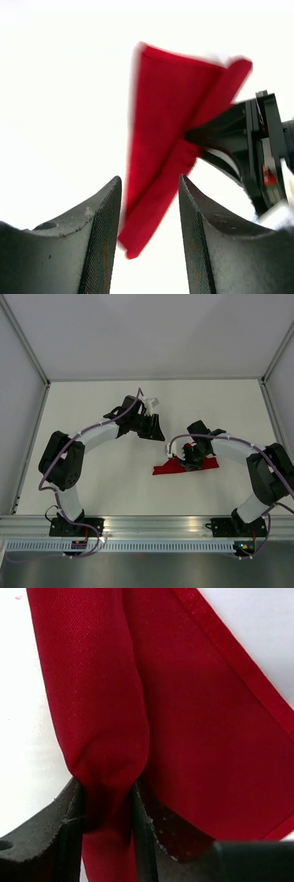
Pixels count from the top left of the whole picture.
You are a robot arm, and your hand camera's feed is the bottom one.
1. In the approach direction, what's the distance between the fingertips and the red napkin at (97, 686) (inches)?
0.5
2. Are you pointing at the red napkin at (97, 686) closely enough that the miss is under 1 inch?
no
